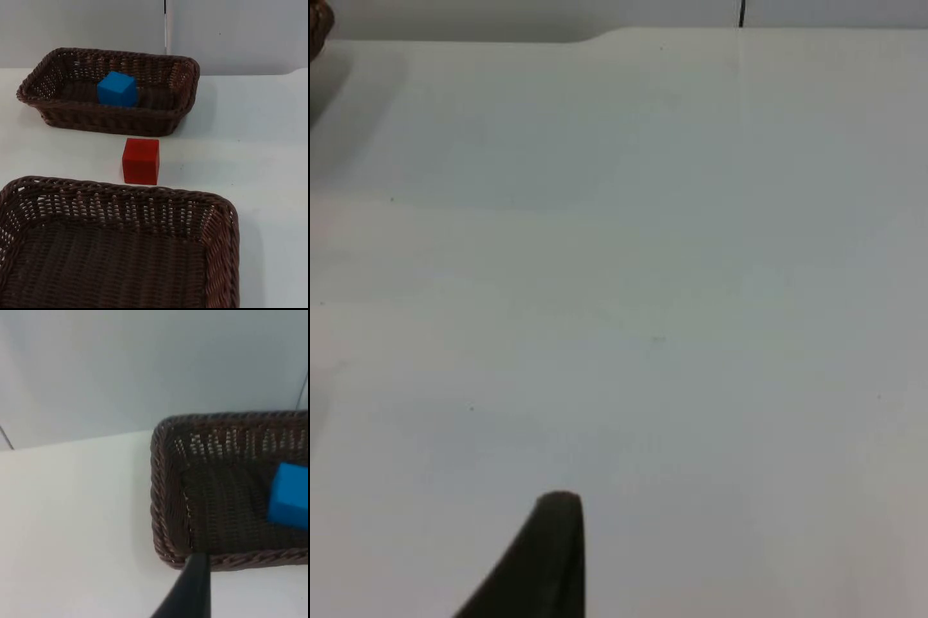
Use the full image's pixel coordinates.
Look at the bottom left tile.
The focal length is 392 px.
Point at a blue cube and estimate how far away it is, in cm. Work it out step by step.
Position in the image: (296, 495)
Opposite edges: (291, 526), (304, 466)
Apparent span = √((304 - 291)² + (526 - 466)²) = 61 px
True span ≈ 6.8 cm
Distance from the camera = focal length × true span / apparent span = 392 × 6.8 / 61 = 43.7 cm
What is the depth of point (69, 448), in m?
0.52
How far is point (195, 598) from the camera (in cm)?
8.5
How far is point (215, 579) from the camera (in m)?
0.43
